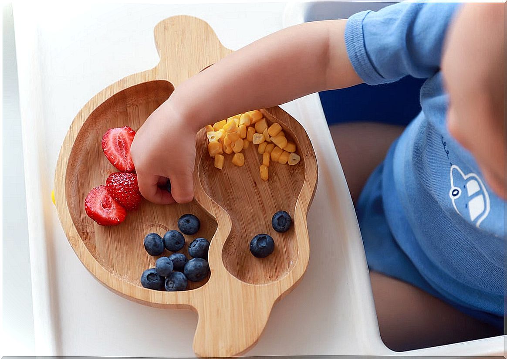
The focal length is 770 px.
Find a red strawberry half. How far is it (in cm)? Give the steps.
Location: (119, 147)
Edge pixels: (116, 127), (123, 170)
Size in the image = √((123 - 116)² + (170 - 127)²) = 44 px
Real size ≈ 3.0 cm
Distance = focal length × real size / size in the image = 770 × 3.0 / 44 = 52.5 cm
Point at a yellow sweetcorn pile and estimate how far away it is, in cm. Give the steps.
Location: (246, 134)
Edge pixels: (206, 133), (295, 149)
Size in the image = √((295 - 206)² + (149 - 133)²) = 90 px
Real size ≈ 6.4 cm
Distance = focal length × real size / size in the image = 770 × 6.4 / 90 = 54.8 cm
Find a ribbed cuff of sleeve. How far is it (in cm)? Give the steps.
Location: (360, 50)
Edge pixels: (351, 16), (370, 84)
Size in the image = √((370 - 351)² + (84 - 16)²) = 71 px
Real size ≈ 4.5 cm
Distance = focal length × real size / size in the image = 770 × 4.5 / 71 = 48.8 cm
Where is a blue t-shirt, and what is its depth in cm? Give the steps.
Location: (431, 164)
Edge pixels: (386, 8), (472, 309)
Size in the image = √((472 - 386)² + (309 - 8)²) = 313 px
Real size ≈ 21.9 cm
Distance = focal length × real size / size in the image = 770 × 21.9 / 313 = 53.9 cm
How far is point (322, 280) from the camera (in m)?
0.515
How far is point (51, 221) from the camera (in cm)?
53.1
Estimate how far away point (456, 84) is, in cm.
46.1
